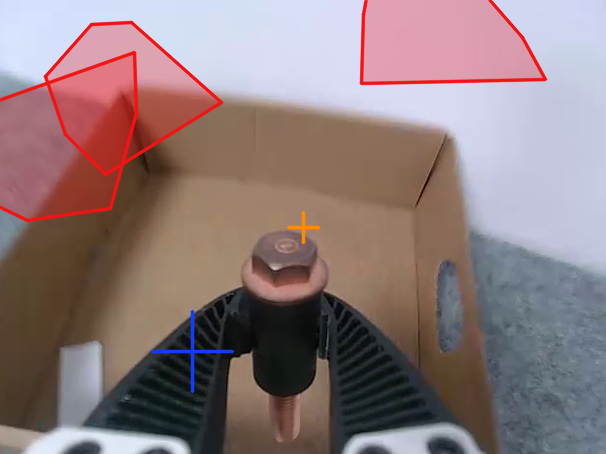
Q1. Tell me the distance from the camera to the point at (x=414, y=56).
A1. It's roughly 230 mm from the lens.

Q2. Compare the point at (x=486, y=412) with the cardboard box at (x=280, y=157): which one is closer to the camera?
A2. The point at (x=486, y=412) sits closer.

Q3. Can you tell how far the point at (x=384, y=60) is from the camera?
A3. Roughly 237 mm from the viewpoint.

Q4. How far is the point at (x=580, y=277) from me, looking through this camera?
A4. The depth is 289 mm.

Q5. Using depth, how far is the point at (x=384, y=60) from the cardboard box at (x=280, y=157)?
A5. Best guess: 84 mm.

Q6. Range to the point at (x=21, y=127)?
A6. Close to 326 mm.

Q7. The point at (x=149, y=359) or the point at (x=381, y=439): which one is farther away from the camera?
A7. The farther one is the point at (x=149, y=359).

